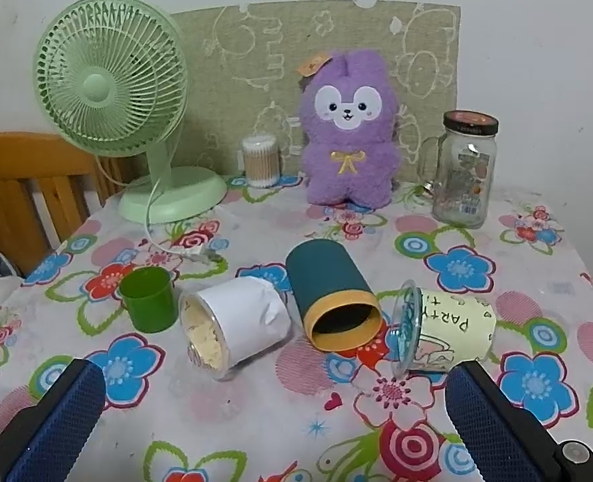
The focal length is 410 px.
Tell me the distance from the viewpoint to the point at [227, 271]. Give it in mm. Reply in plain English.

Measured from the camera, the point at [227, 271] is 449 millimetres away.

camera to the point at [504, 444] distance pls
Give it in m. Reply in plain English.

Seen from the camera, the point at [504, 444] lies at a depth of 0.075 metres.

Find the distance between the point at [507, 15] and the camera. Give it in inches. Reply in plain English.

The point at [507, 15] is at a depth of 18.5 inches.

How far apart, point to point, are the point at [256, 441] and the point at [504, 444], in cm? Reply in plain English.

The straight-line distance between the point at [256, 441] and the point at [504, 444] is 22.9 centimetres.

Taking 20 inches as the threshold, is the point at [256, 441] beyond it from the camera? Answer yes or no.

No.

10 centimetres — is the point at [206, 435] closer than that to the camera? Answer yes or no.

No.

